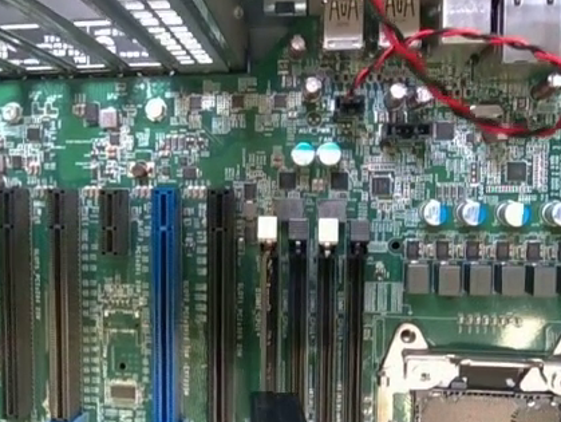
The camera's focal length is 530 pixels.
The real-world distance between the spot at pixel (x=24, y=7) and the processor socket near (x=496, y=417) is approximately 20 centimeters.
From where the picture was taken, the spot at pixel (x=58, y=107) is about 20 centimeters away.
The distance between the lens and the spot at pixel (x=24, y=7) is 12 centimeters.
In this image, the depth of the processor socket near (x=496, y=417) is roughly 19 centimeters.
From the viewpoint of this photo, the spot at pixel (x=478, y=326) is 19 centimeters away.
